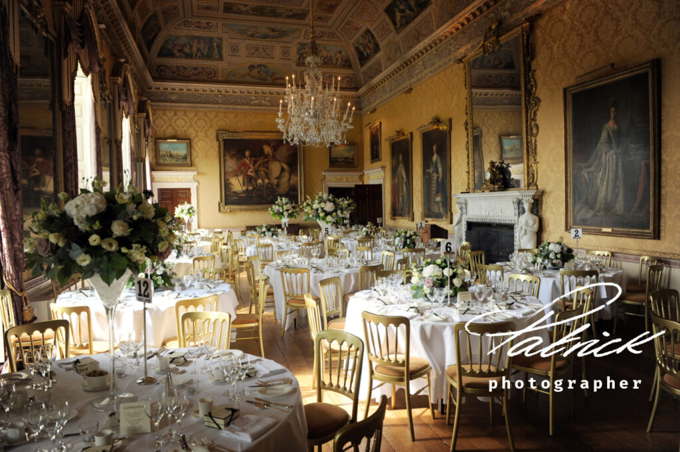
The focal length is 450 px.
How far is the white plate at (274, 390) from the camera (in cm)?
250.0
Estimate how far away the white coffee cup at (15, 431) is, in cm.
199.1
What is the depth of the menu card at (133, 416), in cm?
205.7
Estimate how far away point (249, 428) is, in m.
2.09
